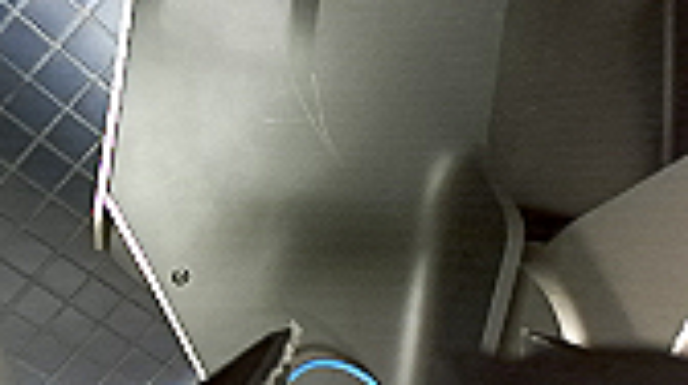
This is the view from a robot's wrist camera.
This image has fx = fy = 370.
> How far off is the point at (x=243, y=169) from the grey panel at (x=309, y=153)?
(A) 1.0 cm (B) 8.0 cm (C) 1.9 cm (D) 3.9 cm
D
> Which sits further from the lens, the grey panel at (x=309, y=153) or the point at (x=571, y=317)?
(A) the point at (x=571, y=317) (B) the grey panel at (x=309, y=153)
B
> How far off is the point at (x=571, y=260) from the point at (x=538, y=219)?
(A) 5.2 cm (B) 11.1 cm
B
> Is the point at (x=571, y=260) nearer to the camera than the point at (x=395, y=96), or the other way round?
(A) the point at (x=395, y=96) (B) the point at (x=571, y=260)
B
